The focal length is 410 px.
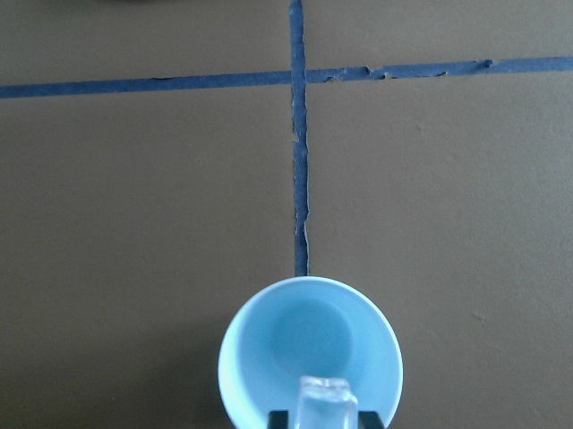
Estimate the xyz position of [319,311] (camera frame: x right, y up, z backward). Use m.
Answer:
(0.019, -0.058, -0.245)

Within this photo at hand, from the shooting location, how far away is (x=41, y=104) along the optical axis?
294 mm

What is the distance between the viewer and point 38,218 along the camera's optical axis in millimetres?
280

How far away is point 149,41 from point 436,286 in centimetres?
25.8

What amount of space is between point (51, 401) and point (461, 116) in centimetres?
32.1

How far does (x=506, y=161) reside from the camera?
0.266 m

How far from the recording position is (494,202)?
26.2 cm

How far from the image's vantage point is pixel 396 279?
25.8 centimetres

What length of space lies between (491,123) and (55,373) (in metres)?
0.324

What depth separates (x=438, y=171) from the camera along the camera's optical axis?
0.268 m

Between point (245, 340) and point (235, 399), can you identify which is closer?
point (235, 399)

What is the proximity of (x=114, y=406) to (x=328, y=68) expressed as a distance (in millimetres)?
260

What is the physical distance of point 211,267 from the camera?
267 mm

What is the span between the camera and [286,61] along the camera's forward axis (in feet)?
0.942

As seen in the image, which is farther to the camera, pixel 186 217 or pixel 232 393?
pixel 186 217

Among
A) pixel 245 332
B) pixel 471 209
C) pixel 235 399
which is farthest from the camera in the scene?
pixel 471 209

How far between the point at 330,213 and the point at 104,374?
0.176m

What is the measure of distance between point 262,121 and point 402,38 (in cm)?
11.2

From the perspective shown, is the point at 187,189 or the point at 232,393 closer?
the point at 232,393

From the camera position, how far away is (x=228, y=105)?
0.285 m

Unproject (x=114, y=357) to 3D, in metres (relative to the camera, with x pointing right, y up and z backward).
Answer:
(-0.110, -0.091, -0.262)

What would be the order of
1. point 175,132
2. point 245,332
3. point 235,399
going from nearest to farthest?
point 235,399 < point 245,332 < point 175,132

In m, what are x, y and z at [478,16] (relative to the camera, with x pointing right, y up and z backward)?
(0.131, 0.135, -0.284)
